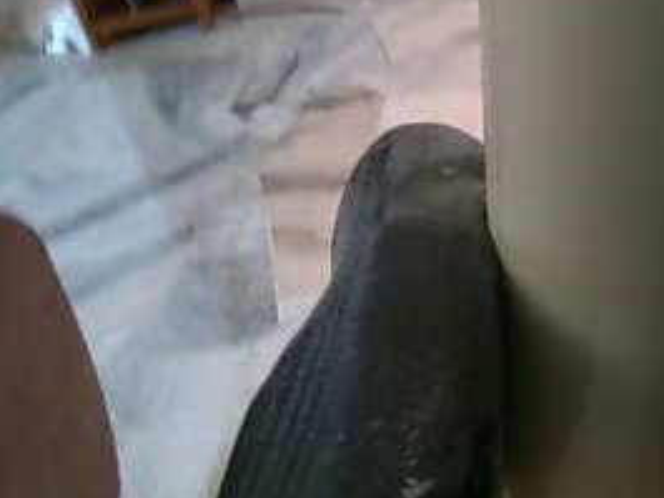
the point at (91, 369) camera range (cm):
103.2
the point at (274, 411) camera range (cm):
6.9
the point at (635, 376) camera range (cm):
7.5
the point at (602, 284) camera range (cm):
7.0
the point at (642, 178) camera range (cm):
6.4
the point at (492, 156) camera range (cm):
7.3
